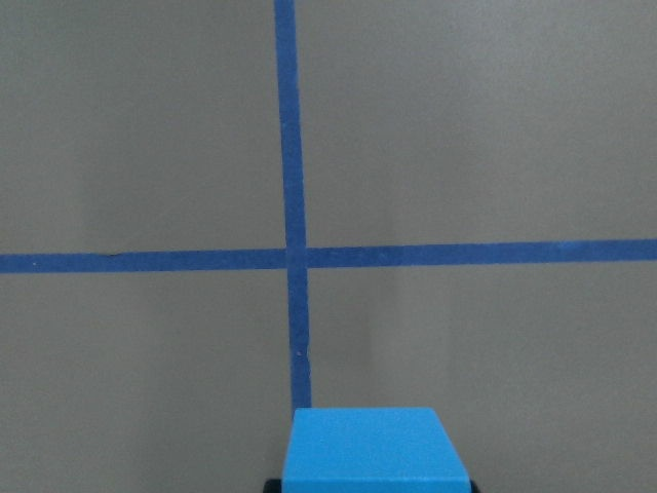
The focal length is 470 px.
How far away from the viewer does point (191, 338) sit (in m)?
0.239

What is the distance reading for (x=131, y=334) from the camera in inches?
9.52

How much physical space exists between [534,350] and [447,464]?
0.117 metres

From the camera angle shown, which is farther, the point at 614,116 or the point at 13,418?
the point at 13,418

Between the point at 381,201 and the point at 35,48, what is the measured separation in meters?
0.195

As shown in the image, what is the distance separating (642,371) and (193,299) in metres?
0.216

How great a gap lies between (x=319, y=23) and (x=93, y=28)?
0.380 feet

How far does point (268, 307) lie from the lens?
0.769ft

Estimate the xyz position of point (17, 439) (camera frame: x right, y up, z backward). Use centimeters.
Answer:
(-16.4, -10.3, -24.9)

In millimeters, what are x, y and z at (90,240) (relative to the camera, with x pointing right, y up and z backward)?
(-122, 2, -243)

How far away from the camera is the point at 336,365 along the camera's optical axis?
23.2 centimetres

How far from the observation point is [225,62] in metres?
0.234

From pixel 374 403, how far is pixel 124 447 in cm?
13.1

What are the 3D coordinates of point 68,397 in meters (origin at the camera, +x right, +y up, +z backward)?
(-0.136, -0.080, -0.246)

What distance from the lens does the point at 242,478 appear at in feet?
0.779

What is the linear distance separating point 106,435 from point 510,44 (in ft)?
0.913

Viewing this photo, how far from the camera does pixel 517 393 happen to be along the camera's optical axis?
223 millimetres

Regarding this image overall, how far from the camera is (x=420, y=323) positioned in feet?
0.745

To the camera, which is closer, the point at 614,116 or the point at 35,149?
the point at 614,116

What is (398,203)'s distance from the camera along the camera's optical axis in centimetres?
22.7
